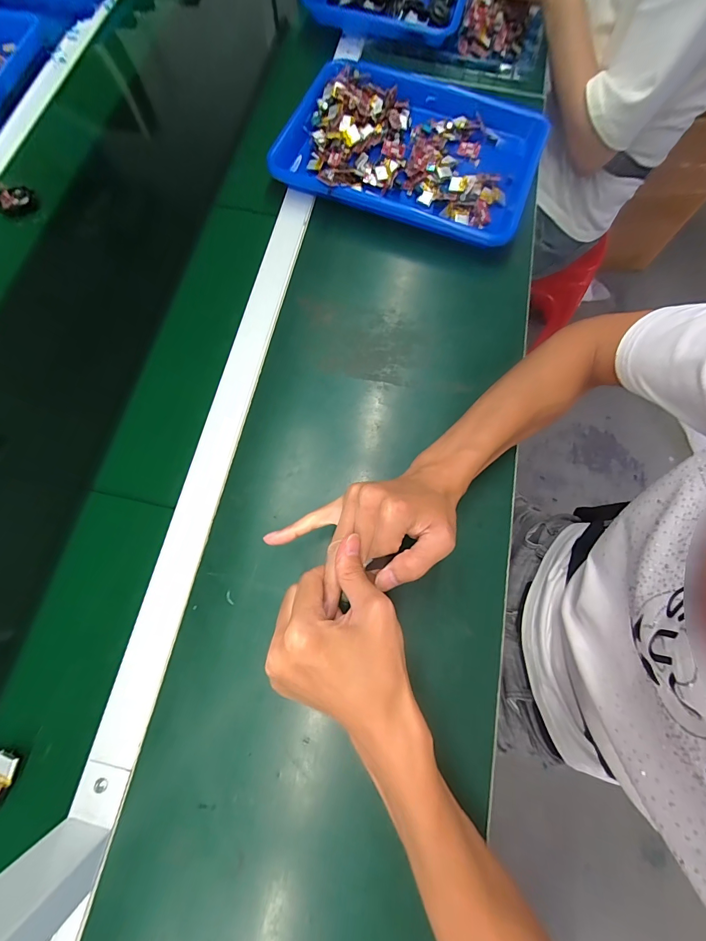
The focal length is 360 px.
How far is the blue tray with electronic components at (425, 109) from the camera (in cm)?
50.7
